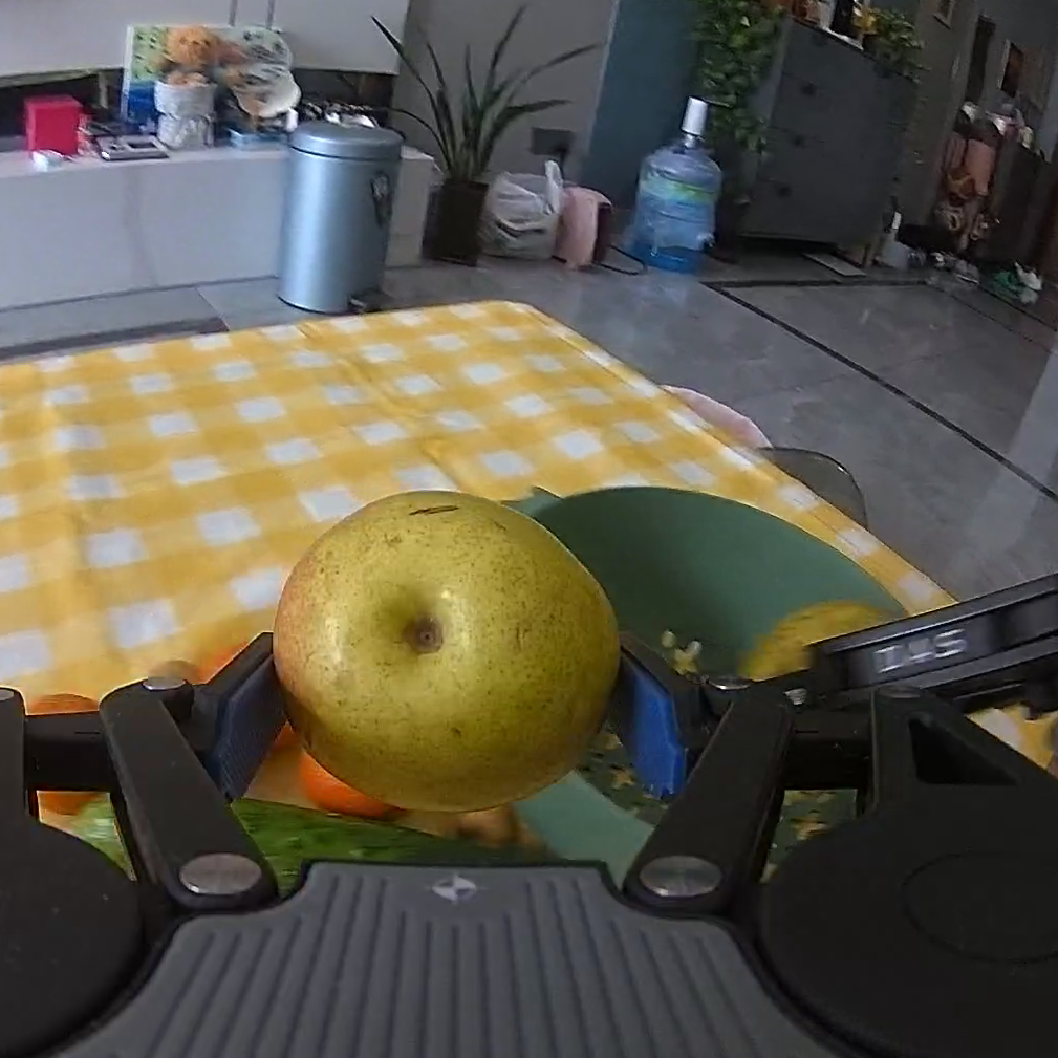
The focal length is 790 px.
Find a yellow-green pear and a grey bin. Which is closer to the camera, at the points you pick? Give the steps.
Yellow-green pear: pixel (446, 647), depth ≈ 11.3 cm
Grey bin: pixel (341, 217), depth ≈ 158.6 cm
Depths: 11.3 < 158.6
Closer to the camera: yellow-green pear
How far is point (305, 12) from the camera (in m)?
1.730
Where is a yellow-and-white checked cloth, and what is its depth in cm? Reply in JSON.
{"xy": [31, 495], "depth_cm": 38.8}
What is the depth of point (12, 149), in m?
1.524
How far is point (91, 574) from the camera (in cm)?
34.9
